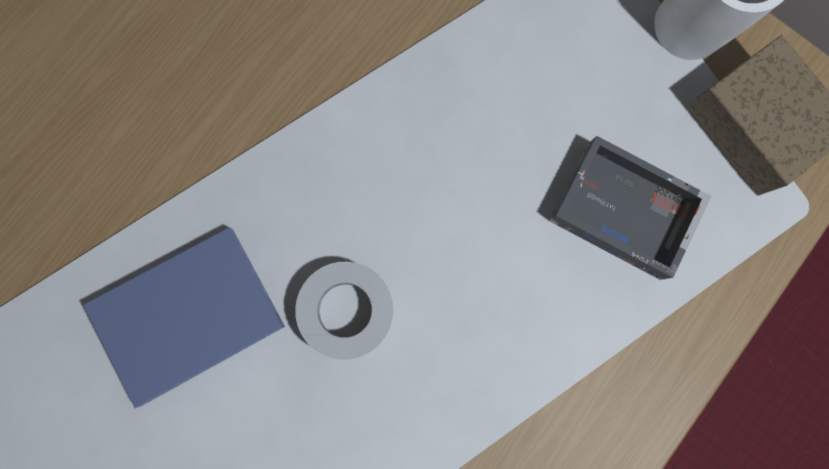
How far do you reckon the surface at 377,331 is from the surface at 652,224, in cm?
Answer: 19
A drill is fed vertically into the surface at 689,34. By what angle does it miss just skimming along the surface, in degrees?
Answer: 3
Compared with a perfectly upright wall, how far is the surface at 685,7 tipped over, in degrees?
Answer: 2
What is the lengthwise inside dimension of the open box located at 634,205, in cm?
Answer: 7
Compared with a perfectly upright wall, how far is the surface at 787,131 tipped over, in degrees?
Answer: 90
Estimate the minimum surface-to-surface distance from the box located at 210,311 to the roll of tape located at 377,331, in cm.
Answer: 1
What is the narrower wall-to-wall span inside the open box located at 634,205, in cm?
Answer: 5
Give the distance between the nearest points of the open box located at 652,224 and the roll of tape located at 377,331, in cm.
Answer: 11
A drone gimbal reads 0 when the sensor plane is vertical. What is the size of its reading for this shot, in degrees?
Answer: 82
